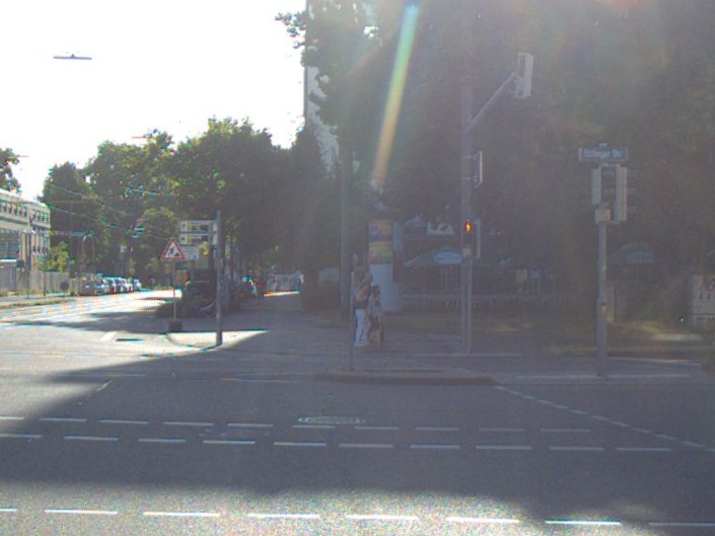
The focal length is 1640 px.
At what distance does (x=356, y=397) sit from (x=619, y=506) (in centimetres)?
998

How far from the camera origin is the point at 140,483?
12857 millimetres

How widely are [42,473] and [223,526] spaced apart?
338 cm

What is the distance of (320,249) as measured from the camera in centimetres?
7206

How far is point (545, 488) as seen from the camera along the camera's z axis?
13128 millimetres

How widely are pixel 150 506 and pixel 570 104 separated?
123ft

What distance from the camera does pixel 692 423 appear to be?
61.6ft

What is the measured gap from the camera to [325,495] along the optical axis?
1241cm

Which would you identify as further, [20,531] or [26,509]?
[26,509]

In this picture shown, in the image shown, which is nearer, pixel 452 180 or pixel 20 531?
pixel 20 531

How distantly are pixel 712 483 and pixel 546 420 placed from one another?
17.2 feet

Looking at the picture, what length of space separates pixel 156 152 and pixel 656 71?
3852 centimetres

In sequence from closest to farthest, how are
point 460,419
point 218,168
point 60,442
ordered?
point 60,442
point 460,419
point 218,168

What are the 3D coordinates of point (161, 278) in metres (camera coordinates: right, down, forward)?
(-6.43, 0.31, 53.62)

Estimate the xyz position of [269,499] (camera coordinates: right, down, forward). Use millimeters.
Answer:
(-656, 1631, 12122)

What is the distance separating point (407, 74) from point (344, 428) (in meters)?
33.4

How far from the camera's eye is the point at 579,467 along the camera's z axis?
47.9ft

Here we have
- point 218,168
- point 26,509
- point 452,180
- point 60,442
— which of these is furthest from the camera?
point 218,168

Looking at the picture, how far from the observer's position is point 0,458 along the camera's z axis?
47.7 ft

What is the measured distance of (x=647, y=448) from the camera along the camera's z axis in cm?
1631

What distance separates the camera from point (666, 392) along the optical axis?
2271 cm

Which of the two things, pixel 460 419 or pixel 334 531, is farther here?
pixel 460 419

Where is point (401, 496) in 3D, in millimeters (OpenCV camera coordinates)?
(331, 1657, 12413)
